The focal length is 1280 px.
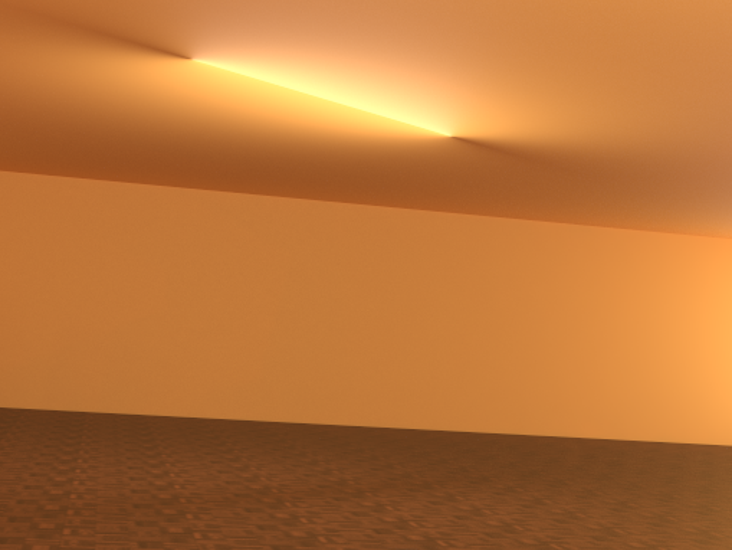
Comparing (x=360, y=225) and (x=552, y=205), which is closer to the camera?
(x=552, y=205)

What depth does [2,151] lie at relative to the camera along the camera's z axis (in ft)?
27.1

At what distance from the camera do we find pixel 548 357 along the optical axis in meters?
10.2

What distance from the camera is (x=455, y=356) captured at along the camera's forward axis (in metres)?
10.0

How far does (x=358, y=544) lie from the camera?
4.27m

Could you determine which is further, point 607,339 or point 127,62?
point 607,339

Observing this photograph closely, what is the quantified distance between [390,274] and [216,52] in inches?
208

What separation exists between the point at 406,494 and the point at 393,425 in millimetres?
4196

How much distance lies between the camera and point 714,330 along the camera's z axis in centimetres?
1049

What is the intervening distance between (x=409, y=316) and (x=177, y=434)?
2.52 metres

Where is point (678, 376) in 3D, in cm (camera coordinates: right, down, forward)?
(257, 84, 1041)

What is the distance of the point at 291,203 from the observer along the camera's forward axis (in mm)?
9827

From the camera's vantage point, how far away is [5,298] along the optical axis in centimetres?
939

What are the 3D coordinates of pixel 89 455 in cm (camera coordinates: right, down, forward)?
(-139, 91, 650)

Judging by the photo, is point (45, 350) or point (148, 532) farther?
point (45, 350)

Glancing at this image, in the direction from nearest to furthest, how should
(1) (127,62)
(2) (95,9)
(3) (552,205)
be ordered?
(2) (95,9)
(1) (127,62)
(3) (552,205)

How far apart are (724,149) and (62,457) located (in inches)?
140

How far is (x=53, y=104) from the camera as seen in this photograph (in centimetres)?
625

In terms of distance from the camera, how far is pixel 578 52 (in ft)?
14.2

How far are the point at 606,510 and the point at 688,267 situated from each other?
5207 mm

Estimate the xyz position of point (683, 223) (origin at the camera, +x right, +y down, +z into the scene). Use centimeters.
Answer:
(242, -39, 963)

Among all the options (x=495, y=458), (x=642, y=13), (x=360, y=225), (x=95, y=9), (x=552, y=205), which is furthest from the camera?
(x=360, y=225)

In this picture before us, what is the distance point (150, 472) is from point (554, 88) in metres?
2.57
